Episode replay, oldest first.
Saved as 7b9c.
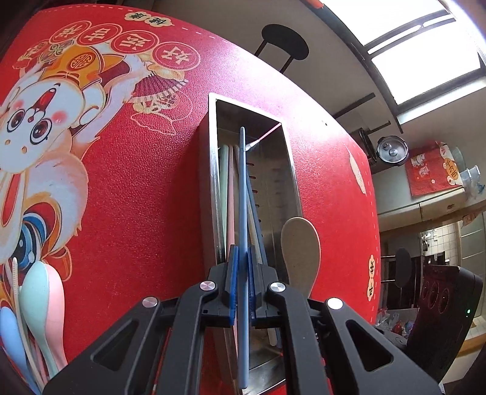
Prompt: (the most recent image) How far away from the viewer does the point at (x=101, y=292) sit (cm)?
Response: ~9.9 cm.

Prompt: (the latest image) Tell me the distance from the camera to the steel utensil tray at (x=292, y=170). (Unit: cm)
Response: ~18.5 cm.

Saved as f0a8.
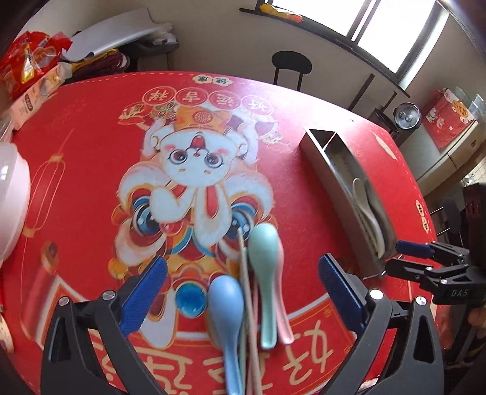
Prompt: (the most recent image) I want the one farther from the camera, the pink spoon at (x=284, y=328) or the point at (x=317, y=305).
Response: The point at (x=317, y=305).

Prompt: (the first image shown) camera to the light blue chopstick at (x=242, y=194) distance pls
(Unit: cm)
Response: ~14.3 cm.

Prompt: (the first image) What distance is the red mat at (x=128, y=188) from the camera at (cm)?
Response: ~13.1 cm.

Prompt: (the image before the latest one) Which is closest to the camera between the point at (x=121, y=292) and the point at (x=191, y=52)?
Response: The point at (x=121, y=292).

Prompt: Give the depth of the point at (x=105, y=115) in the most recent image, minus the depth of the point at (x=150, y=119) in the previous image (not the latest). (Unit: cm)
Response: 11.5 cm.

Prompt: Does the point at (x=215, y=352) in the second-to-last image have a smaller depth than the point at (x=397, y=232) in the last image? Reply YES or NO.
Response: YES.

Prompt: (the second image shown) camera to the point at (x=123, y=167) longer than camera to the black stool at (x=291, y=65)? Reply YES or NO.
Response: NO.

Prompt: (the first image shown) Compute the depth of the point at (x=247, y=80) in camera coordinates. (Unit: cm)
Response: ~25.6 cm.

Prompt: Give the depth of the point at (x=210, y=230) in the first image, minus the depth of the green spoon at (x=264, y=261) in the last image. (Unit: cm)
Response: -5.8 cm.

